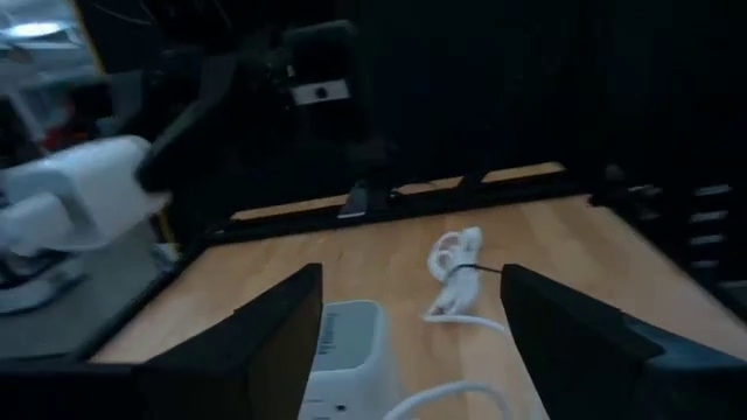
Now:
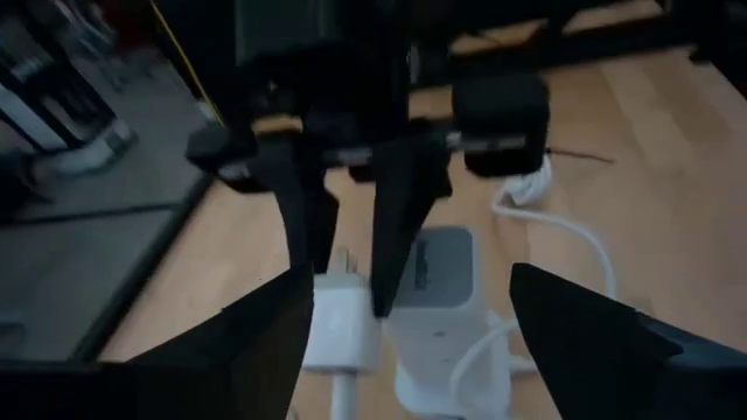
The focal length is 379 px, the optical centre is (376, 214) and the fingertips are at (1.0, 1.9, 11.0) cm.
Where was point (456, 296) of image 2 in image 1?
[356, 359]
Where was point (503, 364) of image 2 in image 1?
out of view
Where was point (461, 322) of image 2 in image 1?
[364, 390]
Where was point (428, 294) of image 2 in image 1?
[329, 358]
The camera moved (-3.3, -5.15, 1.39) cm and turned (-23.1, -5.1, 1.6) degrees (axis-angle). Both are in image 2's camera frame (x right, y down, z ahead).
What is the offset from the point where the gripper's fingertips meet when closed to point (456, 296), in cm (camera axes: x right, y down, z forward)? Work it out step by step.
Same point in image 1: (356, 359)
Lens distortion: small
Without the rotation = (356, 359) rotated by (23.1, 5.1, -1.6) degrees = (392, 200)
Parallax in y = 200 - 296 = -96 px
Pixels from centre = 200 - 214 = -14 px
Depth = (focal length × move down - pixels from centre × move ahead) / parallax = (379 × (-5.15) - (-14) × 1.39) / (-96) = (-1951.85 - (-19.46)) / (-96) = -1932.39 / (-96) = 20.1 cm
Right of the camera = (x - centre x) × depth / focal length = (456 - 376) × 20.1 / 379 = 4.2 cm
Down from the camera = (y - centre y) × depth / focal length = (296 - 214) × 20.1 / 379 = 4.3 cm
From the fingertips = (right, down, depth) - fingertips = (4.2, 4.3, 20.1) - (1.0, 1.9, 11.0) = (3.2, 2.4, 9.1) cm
Between the fingers? no
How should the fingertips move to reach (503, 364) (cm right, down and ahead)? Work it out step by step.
Same point in image 1: out of view, so can't triangulate
Depth ≈ 28.0 cm
Right of the camera ≈ 9.5 cm
Down from the camera ≈ 11.2 cm
From the fingertips = (right, down, depth) - fingertips = (9.5, 11.2, 28.0) - (1.0, 1.9, 11.0) = (8.5, 9.3, 17.0) cm
Between the fingers? no
